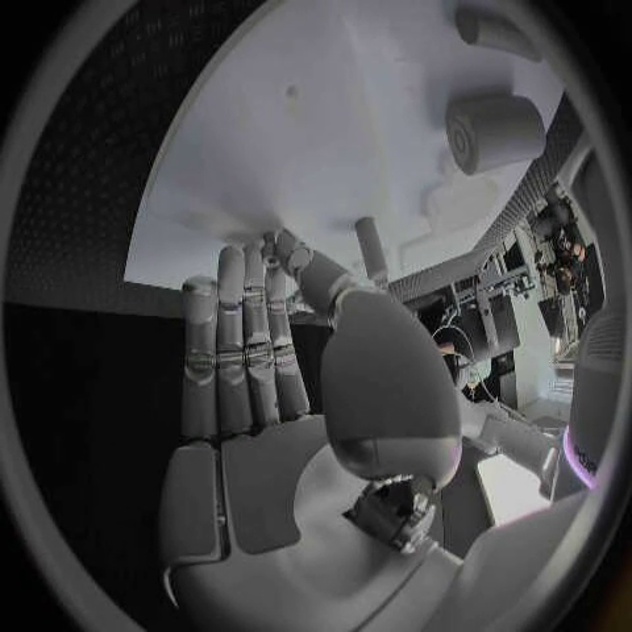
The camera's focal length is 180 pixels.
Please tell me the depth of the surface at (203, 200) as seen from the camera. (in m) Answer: 0.078 m, roughly.
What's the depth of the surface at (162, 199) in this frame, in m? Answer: About 0.066 m.
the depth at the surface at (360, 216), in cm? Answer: It's roughly 12.7 cm from the lens.
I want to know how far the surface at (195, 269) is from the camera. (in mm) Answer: It's about 141 mm away.
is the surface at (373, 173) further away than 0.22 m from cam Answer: No
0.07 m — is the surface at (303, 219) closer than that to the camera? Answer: No
